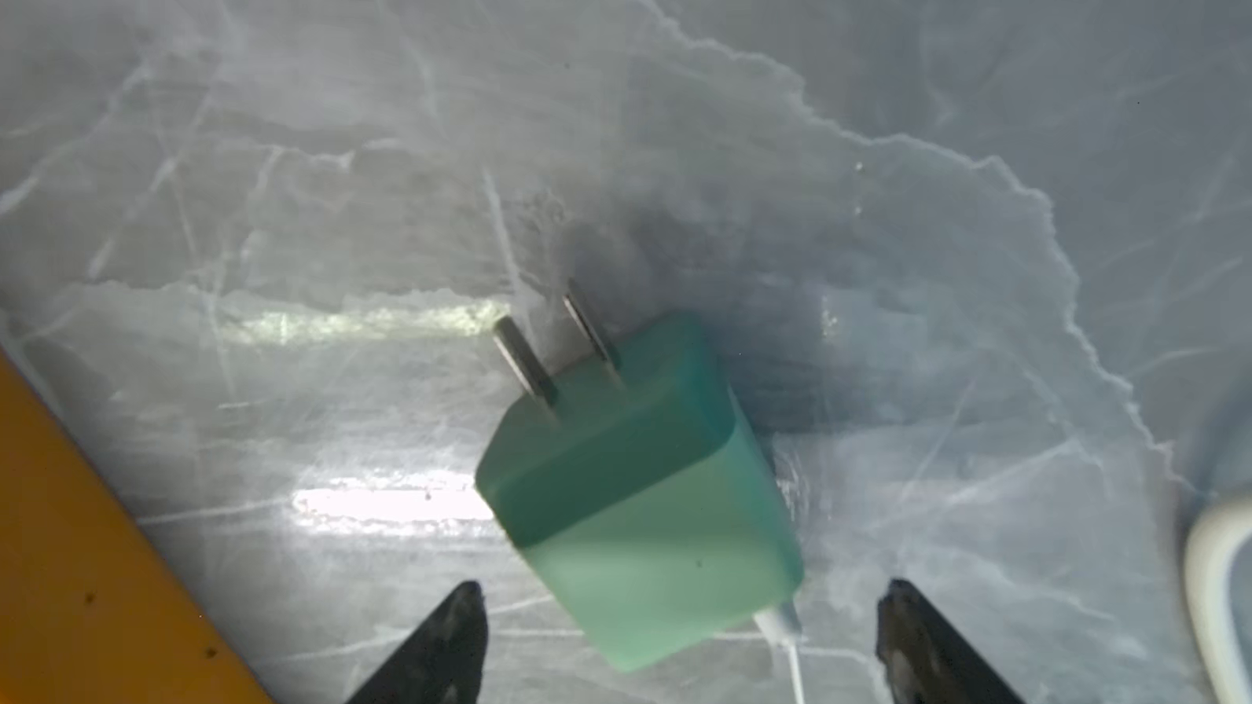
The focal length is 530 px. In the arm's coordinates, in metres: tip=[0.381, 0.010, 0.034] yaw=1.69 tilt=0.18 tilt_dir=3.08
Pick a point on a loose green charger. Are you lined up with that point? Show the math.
Loose green charger: pixel (640, 495)
Where the gripper would land: (687, 610)
Gap right in the image ≈ -0.008 m
Gap up in the image ≈ 0.026 m
Image right, in the arm's axes = (cos(yaw), sin(yaw)) = (cos(1.69), sin(1.69)) = (-0.119, 0.993)
Image up, in the arm's axes = (-sin(yaw), cos(yaw)) = (-0.993, -0.119)
Move = gap right · image right + gap up · image up = -0.008 · (-0.119, 0.993) + 0.026 · (-0.993, -0.119) = (-0.025, -0.011) m
New position = tip + move = (0.381, 0.010) + (-0.025, -0.011) = (0.356, -0.001) m
Length of the move = √((-0.025)² + (-0.011)²) = 0.027 m
Lined up (within 0.02 m)? 0.027 ≥ 0.02, so no
